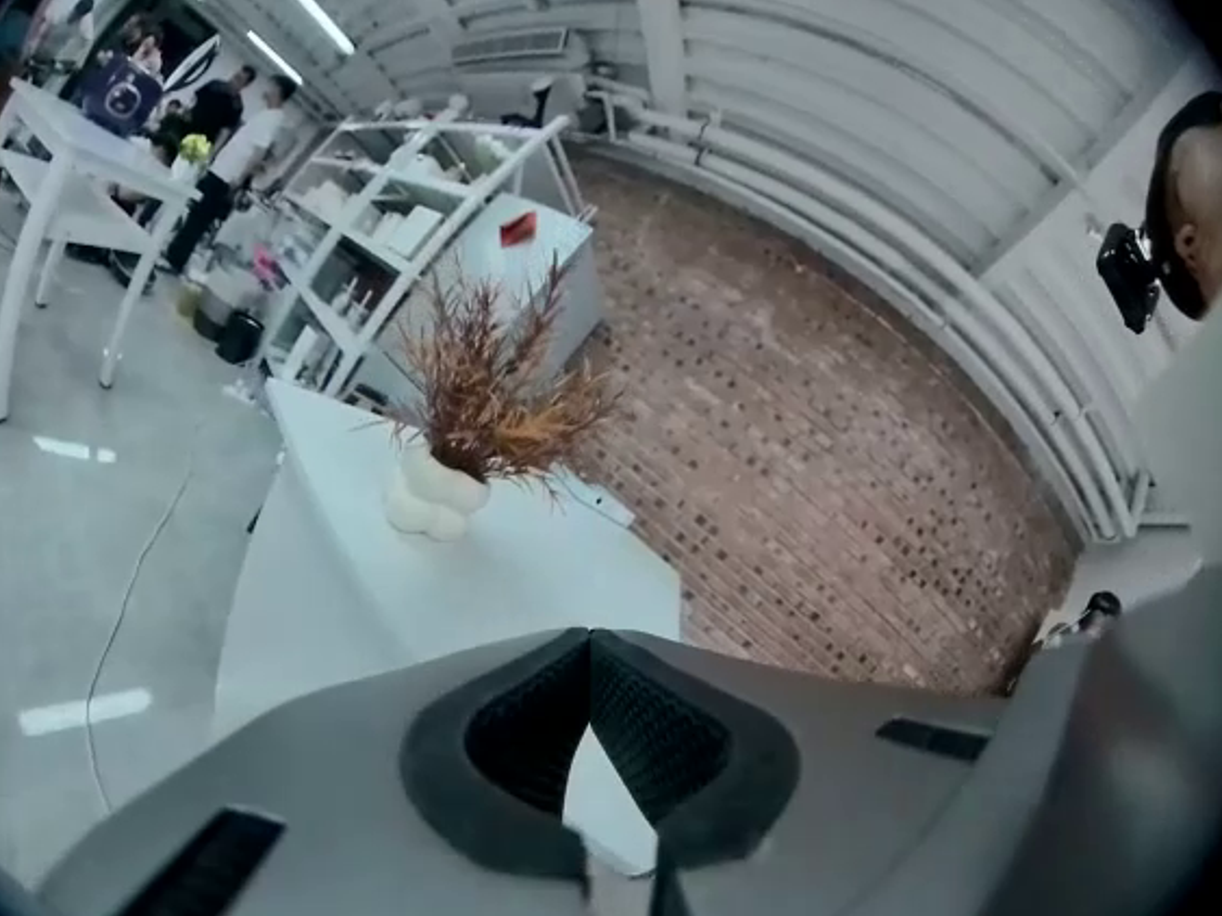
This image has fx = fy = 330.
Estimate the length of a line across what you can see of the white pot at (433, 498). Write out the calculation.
Actual span ≈ 9.0 cm
Edges: (394, 477), (468, 523)
Span in pixels = √((468 - 394)² + (523 - 477)²) = 87 px
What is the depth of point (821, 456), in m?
1.392
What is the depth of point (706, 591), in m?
1.454
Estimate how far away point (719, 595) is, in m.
1.438
